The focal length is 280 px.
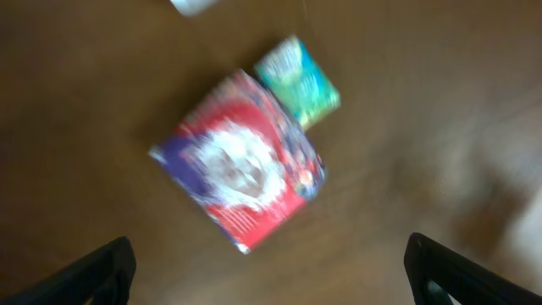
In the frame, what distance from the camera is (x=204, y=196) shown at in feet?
0.817

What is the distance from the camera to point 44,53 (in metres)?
0.293

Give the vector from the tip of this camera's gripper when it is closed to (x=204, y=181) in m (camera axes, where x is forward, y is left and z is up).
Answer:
(0.152, 0.059, 0.008)

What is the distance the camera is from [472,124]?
0.303m

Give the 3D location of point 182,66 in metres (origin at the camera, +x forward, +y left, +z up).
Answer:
(0.295, 0.096, 0.093)

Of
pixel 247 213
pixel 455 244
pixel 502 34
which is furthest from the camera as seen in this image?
pixel 455 244

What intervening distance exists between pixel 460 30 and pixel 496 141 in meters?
0.131

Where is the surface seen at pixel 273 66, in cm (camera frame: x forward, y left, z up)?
(26.6, -0.1, 8.4)

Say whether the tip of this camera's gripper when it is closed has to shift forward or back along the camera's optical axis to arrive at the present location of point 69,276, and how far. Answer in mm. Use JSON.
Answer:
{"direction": "back", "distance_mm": 26}

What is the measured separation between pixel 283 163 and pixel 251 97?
0.065 m

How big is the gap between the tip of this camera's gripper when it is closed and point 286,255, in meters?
0.246

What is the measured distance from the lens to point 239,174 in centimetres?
24.6

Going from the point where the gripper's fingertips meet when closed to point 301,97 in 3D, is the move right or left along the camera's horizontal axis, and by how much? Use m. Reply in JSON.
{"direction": "right", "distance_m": 0.030}

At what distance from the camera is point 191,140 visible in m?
0.247

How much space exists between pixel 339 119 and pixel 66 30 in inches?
12.12

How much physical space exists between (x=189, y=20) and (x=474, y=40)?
1.001ft

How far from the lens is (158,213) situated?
317 mm

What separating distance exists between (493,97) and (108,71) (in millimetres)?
421

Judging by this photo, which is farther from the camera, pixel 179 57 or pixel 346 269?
pixel 346 269

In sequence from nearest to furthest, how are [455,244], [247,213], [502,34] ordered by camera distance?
[247,213] < [502,34] < [455,244]

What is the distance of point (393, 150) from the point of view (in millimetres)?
307

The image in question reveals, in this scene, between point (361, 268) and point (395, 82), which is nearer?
point (395, 82)

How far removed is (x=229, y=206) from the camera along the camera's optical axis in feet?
0.820

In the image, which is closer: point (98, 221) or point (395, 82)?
point (395, 82)

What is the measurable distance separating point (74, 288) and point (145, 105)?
26.1 centimetres

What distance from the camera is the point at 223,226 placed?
25.7 centimetres

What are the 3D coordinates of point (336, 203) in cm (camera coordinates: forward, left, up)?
(31.6, -7.4, -5.8)
